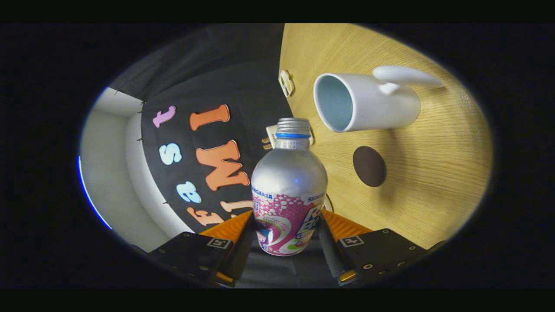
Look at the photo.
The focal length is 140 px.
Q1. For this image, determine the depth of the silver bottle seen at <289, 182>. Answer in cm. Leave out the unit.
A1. 9.4

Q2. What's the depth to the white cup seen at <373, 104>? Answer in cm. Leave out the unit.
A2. 8.7

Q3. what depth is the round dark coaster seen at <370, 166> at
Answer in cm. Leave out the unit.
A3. 22.2

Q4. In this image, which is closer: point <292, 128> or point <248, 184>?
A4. point <292, 128>

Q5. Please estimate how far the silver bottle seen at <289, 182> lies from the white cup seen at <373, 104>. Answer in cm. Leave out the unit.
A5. 9.7

